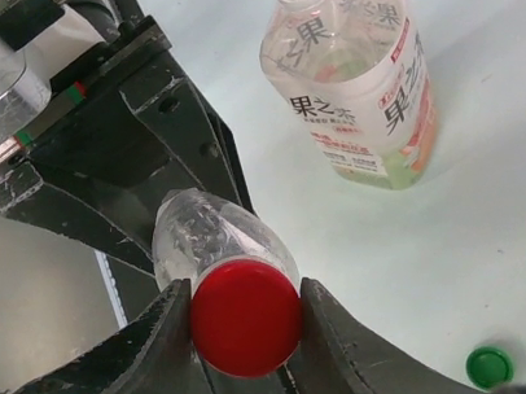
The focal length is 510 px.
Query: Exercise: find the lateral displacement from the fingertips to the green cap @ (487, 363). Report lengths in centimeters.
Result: 16.9 to the right
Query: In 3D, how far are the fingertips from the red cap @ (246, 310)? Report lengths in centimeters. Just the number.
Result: 1.4
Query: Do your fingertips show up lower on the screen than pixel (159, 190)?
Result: yes
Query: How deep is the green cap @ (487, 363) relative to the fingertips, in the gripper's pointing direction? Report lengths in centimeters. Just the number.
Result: 7.0
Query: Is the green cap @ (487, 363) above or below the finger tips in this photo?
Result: below
